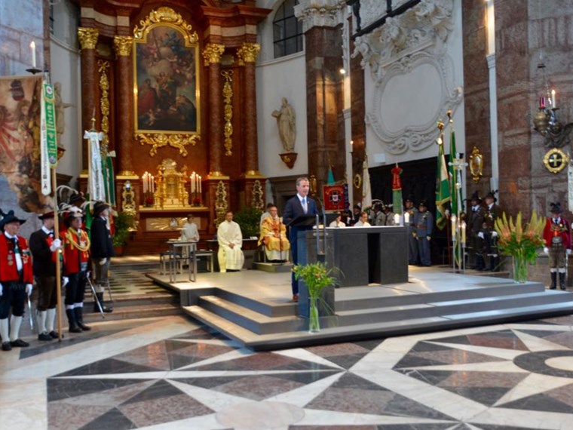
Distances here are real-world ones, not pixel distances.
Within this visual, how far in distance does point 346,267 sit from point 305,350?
3.15 m

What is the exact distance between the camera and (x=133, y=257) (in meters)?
20.0

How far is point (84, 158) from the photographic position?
2057 centimetres

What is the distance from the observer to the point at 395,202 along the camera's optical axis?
49.1ft

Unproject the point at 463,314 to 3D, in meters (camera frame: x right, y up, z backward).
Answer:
(2.63, -1.49, -8.89)

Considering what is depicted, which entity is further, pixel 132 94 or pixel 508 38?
pixel 132 94

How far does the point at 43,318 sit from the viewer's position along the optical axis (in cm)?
840

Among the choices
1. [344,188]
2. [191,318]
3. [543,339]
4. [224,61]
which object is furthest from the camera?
[224,61]

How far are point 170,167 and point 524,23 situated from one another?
13671 millimetres

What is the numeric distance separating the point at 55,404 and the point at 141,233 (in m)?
16.1

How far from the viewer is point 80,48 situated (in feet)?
68.9

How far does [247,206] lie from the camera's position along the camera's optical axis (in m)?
22.4

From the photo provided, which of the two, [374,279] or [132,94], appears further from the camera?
[132,94]

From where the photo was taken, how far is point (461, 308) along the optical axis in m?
8.98

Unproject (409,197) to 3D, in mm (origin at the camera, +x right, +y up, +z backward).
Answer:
(3498, 503, -16968)

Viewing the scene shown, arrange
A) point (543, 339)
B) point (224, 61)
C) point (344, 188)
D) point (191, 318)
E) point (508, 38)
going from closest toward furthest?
point (543, 339) < point (191, 318) < point (508, 38) < point (344, 188) < point (224, 61)

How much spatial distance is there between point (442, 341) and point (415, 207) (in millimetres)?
9112

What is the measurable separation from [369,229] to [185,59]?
14932 mm

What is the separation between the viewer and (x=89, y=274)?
9886mm

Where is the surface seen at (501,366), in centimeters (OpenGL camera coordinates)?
(229, -161, -633)

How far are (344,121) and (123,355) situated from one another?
47.5 feet

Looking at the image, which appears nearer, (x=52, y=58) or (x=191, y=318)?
(x=191, y=318)

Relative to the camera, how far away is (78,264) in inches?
349
